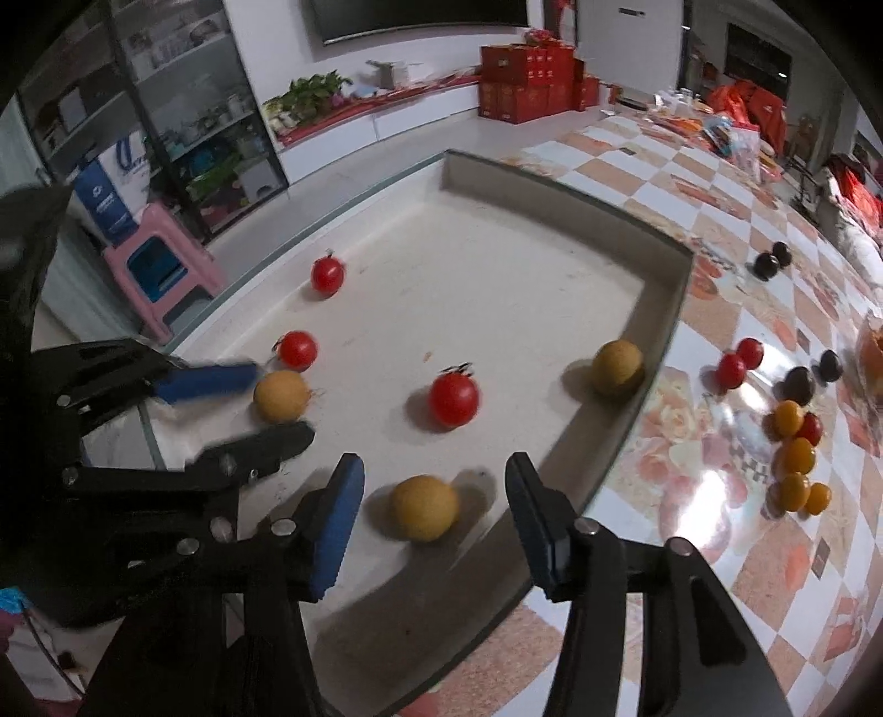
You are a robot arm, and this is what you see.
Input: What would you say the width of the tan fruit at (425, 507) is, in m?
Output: 0.026 m.
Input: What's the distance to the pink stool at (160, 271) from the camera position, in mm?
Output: 985 mm.
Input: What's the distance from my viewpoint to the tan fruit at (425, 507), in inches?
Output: 4.3 in.
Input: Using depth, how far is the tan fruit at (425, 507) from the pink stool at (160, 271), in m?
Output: 1.474 m.
